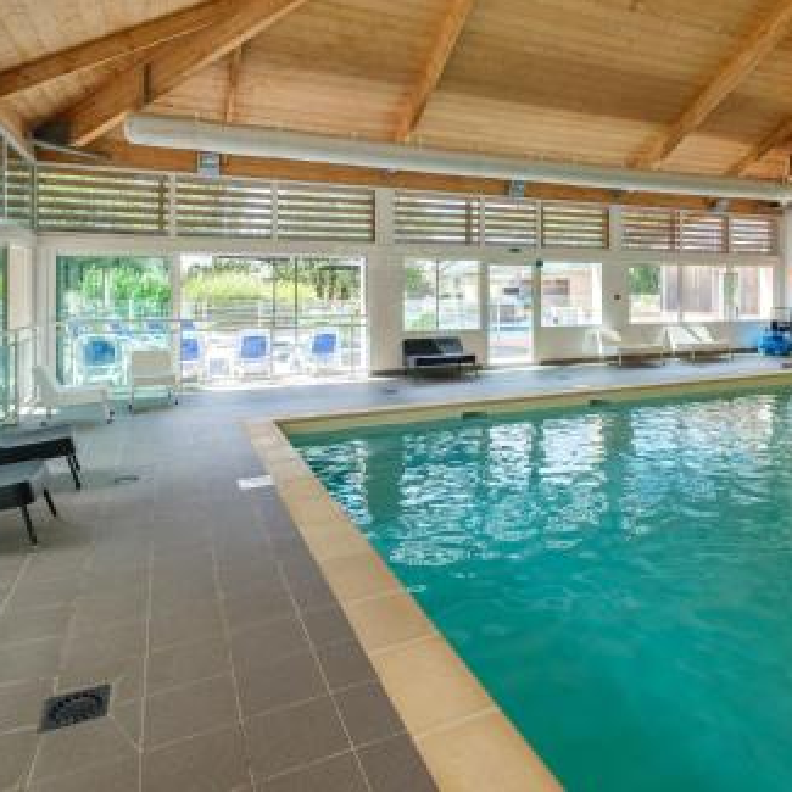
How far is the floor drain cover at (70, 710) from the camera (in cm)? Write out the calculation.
Edges: (40, 717), (109, 699)
Real size ≈ 22.7 cm
Apparent size = √((109 − 40)² + (717 − 699)²) = 71 px
Focal length ≈ 650 px
Depth = focal length × real size ÷ apparent size = 650 × 22.7 ÷ 71 = 207.8 cm
